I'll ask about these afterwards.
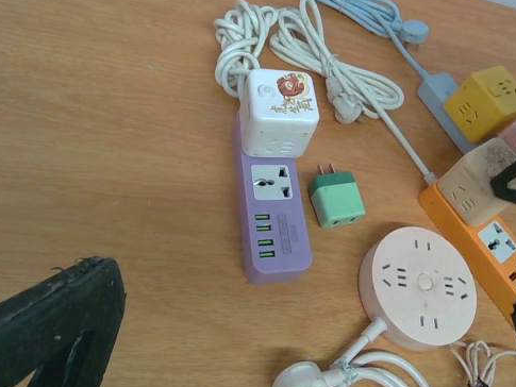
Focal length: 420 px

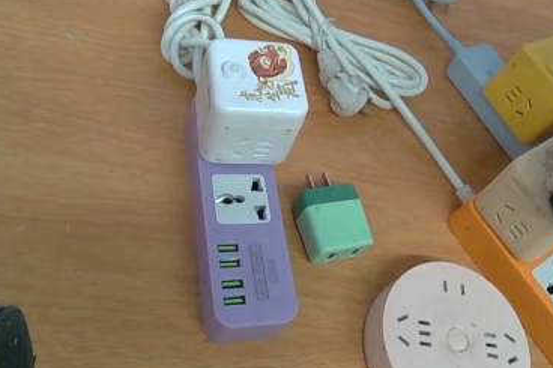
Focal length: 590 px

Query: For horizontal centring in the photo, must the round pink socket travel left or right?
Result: Left
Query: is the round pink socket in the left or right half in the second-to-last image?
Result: Right
